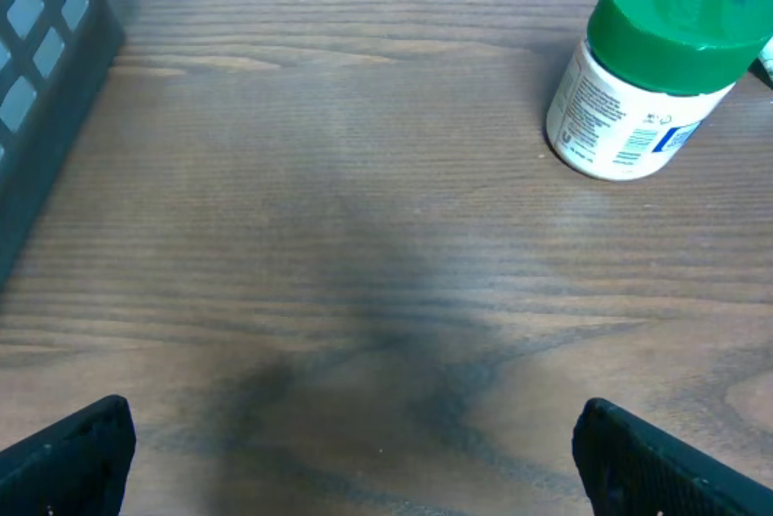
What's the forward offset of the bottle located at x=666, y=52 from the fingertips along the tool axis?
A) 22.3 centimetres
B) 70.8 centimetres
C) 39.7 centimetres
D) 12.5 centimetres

D)

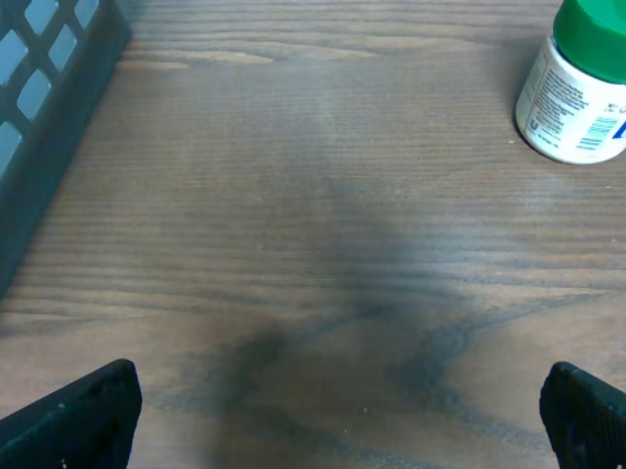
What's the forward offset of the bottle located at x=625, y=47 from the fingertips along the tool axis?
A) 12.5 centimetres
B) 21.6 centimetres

A)

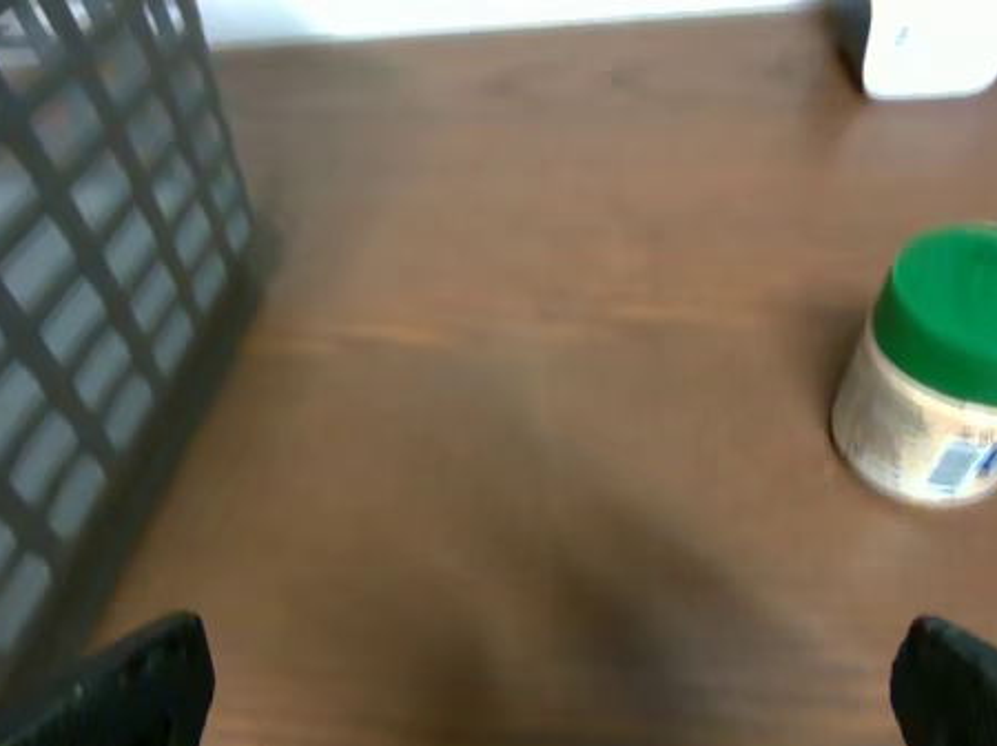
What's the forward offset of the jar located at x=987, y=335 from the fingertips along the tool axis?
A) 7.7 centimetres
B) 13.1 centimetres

B)

